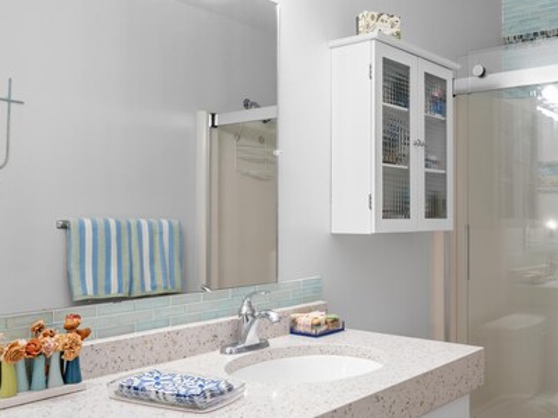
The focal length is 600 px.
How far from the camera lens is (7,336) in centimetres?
132

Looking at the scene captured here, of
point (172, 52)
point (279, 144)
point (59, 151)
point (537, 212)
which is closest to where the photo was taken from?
point (59, 151)

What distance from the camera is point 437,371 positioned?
1406mm

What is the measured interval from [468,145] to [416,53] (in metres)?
0.69

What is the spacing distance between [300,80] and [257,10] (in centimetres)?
27

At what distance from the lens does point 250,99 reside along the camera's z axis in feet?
6.12

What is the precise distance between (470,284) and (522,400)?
57cm

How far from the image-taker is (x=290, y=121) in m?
2.02

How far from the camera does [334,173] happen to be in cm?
216

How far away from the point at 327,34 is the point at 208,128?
72 centimetres

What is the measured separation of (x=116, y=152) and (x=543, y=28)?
2.79m

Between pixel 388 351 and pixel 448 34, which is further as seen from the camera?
pixel 448 34

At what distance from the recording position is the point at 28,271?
135cm

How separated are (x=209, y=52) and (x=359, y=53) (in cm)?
59

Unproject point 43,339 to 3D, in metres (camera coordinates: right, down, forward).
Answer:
(-0.47, 0.26, 1.24)

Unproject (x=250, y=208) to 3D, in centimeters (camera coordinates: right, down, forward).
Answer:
(-9, 0, 186)

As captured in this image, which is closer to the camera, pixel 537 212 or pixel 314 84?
pixel 314 84

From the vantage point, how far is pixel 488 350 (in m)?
2.71

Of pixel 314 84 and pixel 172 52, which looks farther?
pixel 314 84

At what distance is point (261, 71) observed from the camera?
75.2 inches

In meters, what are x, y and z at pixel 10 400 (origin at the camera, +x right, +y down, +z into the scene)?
(-0.51, 0.37, 1.18)

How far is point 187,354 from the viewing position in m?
1.60

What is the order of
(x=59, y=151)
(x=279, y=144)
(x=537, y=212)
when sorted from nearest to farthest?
(x=59, y=151), (x=279, y=144), (x=537, y=212)
